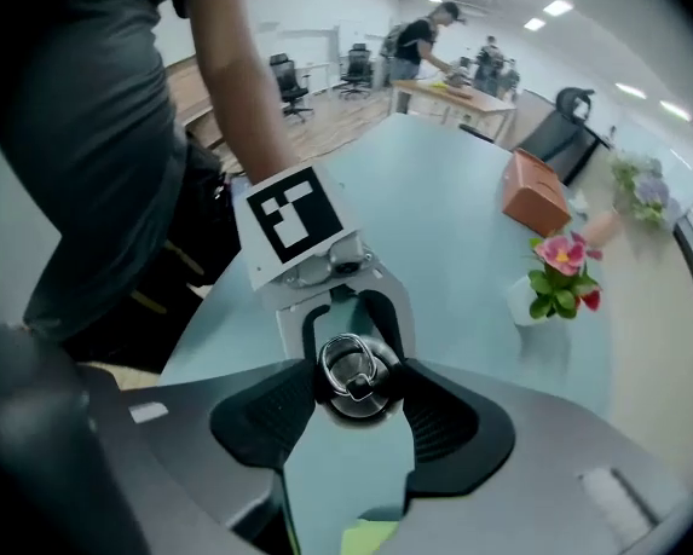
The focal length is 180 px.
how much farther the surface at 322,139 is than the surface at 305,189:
1906 millimetres.
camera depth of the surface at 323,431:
176 millimetres.
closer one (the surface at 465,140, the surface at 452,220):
The surface at 452,220.
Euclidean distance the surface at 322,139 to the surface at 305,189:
2598 millimetres.
